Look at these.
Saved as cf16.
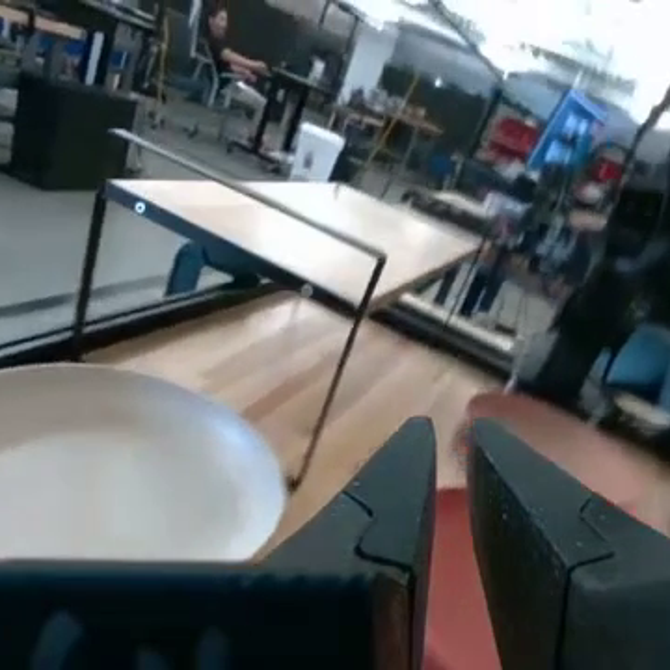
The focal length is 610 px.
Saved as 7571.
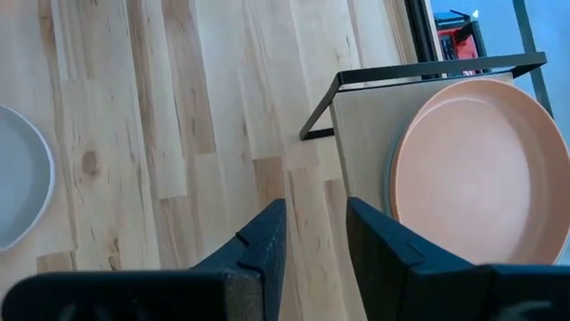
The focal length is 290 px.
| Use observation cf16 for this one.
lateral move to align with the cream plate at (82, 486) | Left: 7.7 inches. |
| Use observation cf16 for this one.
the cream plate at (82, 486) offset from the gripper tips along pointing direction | 7.9 inches. |
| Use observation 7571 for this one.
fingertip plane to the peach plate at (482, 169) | 5.9 inches. |
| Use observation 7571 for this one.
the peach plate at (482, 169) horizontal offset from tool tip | Right: 6.6 inches. |
